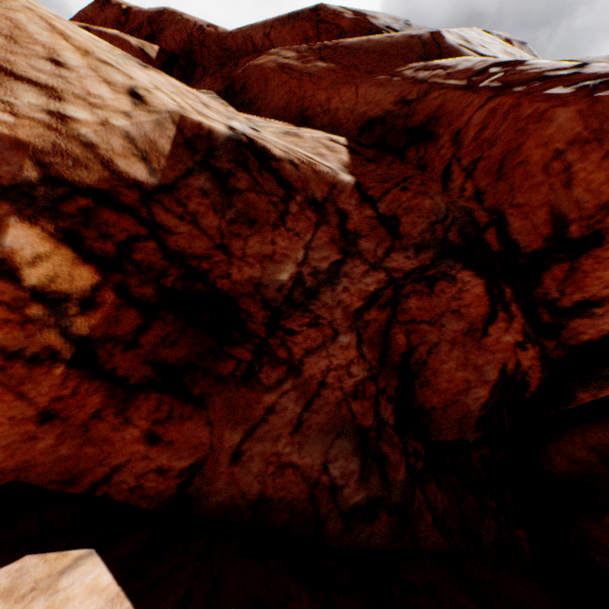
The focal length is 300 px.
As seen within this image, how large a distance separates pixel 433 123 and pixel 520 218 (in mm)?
2981

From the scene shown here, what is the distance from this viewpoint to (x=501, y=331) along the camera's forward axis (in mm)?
5305

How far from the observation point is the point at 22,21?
12.9 feet

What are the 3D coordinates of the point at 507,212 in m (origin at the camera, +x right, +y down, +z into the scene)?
(3.46, -1.56, 5.19)

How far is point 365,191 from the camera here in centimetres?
571

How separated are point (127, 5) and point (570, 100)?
20.4 metres

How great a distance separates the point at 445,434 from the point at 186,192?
5.94 m

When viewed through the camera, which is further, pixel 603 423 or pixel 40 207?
pixel 603 423

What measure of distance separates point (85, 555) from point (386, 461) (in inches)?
151

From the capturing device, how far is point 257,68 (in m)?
10.4

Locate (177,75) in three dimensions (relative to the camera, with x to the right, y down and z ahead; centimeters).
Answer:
(-548, -987, 1313)

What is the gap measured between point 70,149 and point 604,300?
24.9ft

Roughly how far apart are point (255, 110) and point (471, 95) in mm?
6662

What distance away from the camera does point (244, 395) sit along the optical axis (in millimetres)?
4488

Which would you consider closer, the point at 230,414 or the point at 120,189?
the point at 120,189

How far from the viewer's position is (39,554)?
121 inches

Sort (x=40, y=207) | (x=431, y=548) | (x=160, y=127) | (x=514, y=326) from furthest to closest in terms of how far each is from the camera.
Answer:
(x=514, y=326), (x=431, y=548), (x=160, y=127), (x=40, y=207)

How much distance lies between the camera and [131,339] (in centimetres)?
397

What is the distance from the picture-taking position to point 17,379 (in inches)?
123

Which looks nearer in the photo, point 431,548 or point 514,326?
point 431,548

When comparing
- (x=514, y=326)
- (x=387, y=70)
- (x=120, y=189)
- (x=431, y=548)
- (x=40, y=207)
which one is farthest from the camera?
(x=387, y=70)

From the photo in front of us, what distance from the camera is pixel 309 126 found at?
27.7 ft

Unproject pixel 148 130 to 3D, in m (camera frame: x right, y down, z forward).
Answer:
(-2.03, -2.27, 3.98)
